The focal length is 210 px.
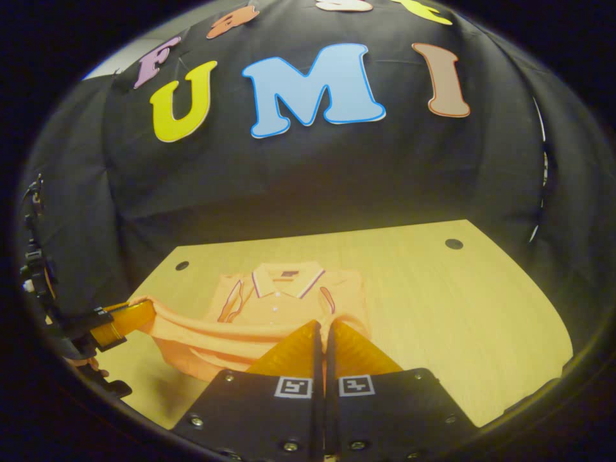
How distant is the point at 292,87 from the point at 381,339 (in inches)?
25.25

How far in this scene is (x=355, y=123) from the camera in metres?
0.429

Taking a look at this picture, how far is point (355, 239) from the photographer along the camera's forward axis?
0.567m

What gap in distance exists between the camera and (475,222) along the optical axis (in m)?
0.523

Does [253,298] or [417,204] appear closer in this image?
[253,298]

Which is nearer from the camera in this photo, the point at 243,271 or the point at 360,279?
the point at 360,279

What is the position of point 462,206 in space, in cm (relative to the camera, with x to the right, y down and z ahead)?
(49.5, -9.6, 52.0)

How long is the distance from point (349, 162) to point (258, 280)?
1.307 ft

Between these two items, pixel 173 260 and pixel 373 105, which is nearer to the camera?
pixel 373 105

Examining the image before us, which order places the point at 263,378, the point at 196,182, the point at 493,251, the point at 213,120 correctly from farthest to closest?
the point at 196,182 > the point at 213,120 > the point at 493,251 > the point at 263,378

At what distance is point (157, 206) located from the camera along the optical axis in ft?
2.008

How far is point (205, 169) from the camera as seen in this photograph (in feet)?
1.755

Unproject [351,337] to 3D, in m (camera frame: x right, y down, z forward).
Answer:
(0.027, 0.077, 0.112)

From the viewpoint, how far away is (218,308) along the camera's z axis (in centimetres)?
38.0

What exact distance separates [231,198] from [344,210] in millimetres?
336

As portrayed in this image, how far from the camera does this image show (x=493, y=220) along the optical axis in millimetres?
470

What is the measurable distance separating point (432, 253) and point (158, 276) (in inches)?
32.79

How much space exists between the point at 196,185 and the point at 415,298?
680 millimetres

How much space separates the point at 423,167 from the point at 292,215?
1.326 ft

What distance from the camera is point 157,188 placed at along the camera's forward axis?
57.5 centimetres

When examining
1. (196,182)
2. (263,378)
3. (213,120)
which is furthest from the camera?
(196,182)

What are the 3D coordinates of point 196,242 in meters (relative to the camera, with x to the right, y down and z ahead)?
(-0.420, 0.047, 0.684)

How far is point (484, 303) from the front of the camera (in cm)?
26.6
